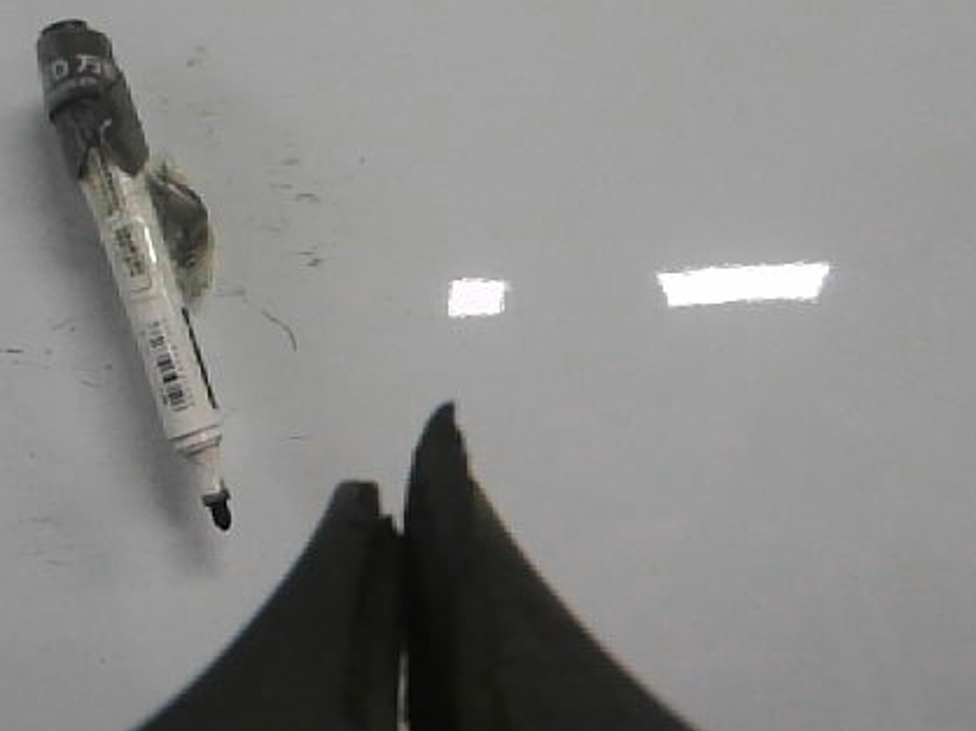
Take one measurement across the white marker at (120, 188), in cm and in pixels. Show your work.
Actual size ≈ 11.8 cm
Edge pixels: (60, 25), (218, 456)
Size in the image = √((218 - 60)² + (456 - 25)²) = 459 px
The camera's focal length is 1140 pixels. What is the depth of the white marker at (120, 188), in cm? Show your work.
Depth = focal length × actual size / size in the image = 1140 × 11.8 / 459 = 29.3 cm
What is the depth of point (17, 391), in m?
0.32
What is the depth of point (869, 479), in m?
0.32
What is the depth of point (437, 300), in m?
0.32
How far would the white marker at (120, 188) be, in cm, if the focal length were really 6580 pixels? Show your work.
Depth = focal length × actual size / size in the image = 6580 × 11.8 / 459 = 169.2 cm
